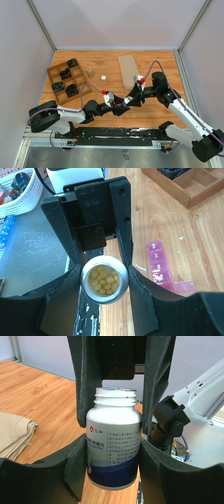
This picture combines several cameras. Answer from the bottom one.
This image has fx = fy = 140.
Operator: How much jaw opening does the open bottle located at [113, 441] require? Tell me briefly.
Robot: It's about 1.8 in across.
Operator: Depth estimate for the open bottle located at [113, 441], please. Tell me briefly.
Robot: It's about 4.1 in away.
Operator: Need to know how long the open bottle located at [113, 441] is before moving on. Tell me briefly.
Robot: That's around 3.3 in.
